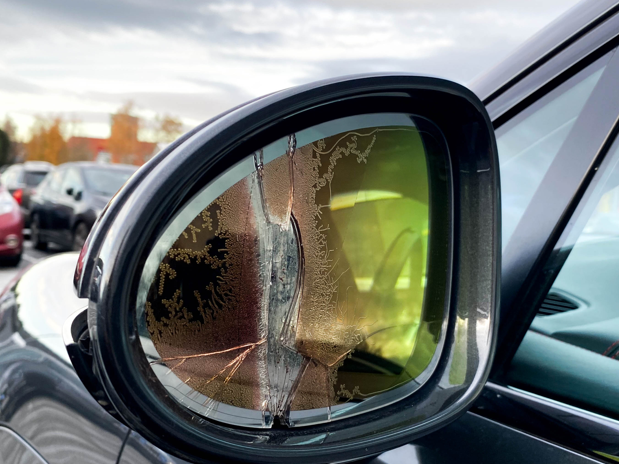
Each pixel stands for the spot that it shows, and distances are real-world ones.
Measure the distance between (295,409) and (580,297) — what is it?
534 mm

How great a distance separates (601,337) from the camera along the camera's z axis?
1103 mm

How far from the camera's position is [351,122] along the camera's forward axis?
35.7 inches

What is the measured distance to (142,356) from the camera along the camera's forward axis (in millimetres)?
800

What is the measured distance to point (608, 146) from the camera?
1.09m

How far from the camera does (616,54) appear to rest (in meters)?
1.10

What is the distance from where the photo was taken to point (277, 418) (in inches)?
34.3

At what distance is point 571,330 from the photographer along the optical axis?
115cm

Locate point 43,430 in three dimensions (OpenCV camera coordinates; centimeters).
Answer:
(-59, 44, 165)

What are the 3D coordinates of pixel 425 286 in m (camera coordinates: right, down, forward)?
(0.16, 0.08, 1.05)

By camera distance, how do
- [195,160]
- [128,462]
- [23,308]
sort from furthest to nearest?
[23,308] > [128,462] > [195,160]

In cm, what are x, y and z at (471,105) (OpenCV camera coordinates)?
(20, -16, 96)

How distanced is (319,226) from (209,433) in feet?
0.90

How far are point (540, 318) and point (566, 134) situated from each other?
29 centimetres

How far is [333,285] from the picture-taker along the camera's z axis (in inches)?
36.1

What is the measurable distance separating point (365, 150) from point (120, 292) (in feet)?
1.17

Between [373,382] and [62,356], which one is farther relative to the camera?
[62,356]

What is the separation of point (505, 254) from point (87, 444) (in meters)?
0.89

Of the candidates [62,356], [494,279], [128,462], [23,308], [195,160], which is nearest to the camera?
[195,160]

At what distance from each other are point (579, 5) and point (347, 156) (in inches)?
20.6

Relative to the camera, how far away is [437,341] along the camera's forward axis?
3.36 ft

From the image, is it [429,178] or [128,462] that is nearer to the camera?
[429,178]
